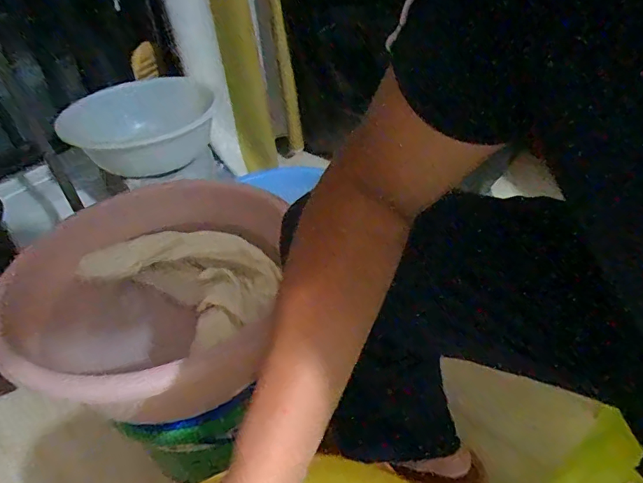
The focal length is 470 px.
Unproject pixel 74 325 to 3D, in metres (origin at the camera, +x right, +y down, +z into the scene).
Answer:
(-0.319, 0.109, 0.603)

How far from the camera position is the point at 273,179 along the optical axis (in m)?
1.065

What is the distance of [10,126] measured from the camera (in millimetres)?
1026

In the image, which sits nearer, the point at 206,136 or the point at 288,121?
the point at 206,136

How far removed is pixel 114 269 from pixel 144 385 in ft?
0.895

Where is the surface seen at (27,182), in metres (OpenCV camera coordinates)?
(-0.770, -0.154, 1.224)

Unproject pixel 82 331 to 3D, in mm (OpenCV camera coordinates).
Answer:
(-310, 116, 605)

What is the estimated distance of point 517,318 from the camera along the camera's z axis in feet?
1.402

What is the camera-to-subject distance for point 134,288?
65.0 centimetres

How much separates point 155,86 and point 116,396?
35.52 inches

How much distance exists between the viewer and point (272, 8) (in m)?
1.101

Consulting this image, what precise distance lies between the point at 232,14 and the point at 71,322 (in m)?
0.773

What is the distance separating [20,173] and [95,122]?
31.6 cm

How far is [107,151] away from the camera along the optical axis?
2.916 ft

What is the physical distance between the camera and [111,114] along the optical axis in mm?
1058

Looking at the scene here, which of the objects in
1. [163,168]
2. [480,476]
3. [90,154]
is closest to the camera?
[480,476]

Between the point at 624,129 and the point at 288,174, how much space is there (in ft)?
2.604

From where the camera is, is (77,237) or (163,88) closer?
(77,237)

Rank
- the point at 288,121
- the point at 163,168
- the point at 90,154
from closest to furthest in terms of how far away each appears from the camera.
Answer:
the point at 90,154 → the point at 163,168 → the point at 288,121

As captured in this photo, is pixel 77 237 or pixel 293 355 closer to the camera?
pixel 293 355

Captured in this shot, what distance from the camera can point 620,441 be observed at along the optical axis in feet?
1.557

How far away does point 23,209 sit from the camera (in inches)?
48.41

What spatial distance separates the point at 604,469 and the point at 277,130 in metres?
1.167
